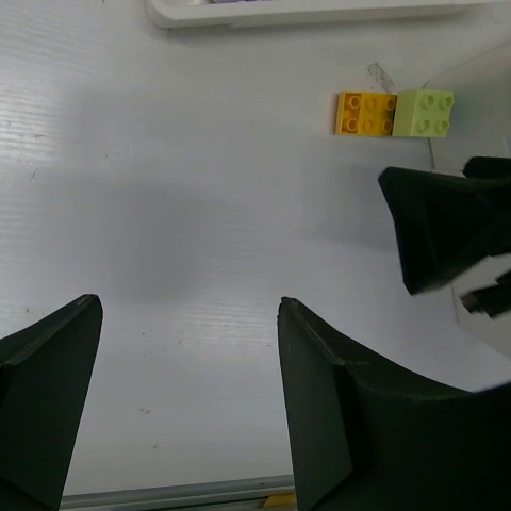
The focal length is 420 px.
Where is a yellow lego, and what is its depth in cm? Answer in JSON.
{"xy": [365, 114], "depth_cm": 31.7}
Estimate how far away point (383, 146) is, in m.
0.350
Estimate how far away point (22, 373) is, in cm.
8.8
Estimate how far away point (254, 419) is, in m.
0.394
